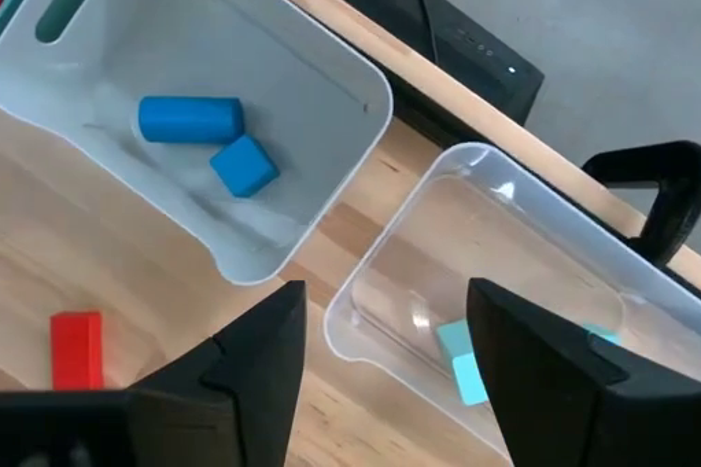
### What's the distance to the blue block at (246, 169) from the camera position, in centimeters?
Approximately 29.1 centimeters.

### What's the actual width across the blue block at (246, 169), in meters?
Approximately 0.032 meters.

